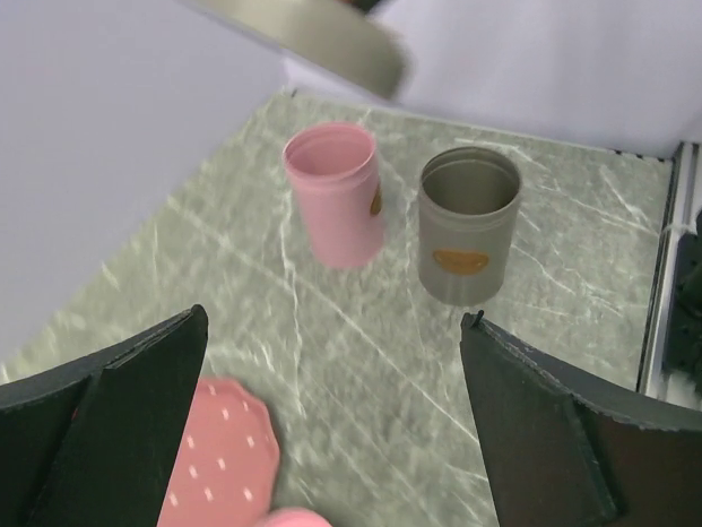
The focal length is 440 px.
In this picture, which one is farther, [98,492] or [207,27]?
[207,27]

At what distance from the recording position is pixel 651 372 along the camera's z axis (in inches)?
17.94

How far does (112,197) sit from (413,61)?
535 millimetres

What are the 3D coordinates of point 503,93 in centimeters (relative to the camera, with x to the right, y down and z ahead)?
(25.1, -28.0, 72.7)

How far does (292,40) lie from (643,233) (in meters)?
0.571

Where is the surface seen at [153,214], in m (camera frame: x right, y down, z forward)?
(-0.321, -0.080, 0.715)

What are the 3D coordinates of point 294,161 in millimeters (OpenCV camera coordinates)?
(-68, -122, 530)

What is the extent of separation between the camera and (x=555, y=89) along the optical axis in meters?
0.683

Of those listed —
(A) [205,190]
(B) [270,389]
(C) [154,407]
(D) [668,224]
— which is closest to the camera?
(C) [154,407]

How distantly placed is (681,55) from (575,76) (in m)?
0.125

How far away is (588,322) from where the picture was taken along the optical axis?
501 millimetres

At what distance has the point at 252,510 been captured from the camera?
41.6cm

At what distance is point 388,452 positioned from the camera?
17.45 inches

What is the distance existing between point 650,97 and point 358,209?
46.9 centimetres

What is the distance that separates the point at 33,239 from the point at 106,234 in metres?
0.103

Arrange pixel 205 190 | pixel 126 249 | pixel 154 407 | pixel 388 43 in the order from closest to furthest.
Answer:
pixel 154 407 < pixel 388 43 < pixel 126 249 < pixel 205 190

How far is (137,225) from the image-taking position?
0.702m

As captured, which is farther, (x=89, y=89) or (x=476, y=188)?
(x=89, y=89)

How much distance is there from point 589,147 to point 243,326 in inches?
22.87

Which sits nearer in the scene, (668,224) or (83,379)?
(83,379)

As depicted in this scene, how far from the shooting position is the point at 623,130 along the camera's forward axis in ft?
2.237

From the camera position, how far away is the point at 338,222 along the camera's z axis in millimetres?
528

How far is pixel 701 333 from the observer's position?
463 mm
